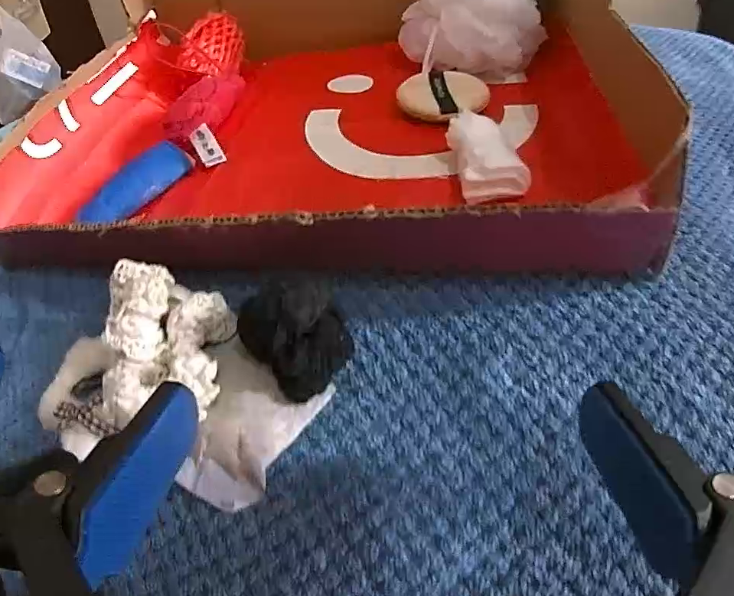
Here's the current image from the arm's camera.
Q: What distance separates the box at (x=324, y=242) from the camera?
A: Close to 157 mm.
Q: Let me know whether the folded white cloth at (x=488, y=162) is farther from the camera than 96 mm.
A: yes
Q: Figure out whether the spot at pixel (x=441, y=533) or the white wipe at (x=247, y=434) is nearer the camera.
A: That's the spot at pixel (x=441, y=533).
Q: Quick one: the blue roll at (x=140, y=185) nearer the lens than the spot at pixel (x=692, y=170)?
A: no
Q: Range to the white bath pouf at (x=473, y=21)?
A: Its depth is about 242 mm.
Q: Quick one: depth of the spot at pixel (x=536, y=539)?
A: Its depth is about 108 mm.
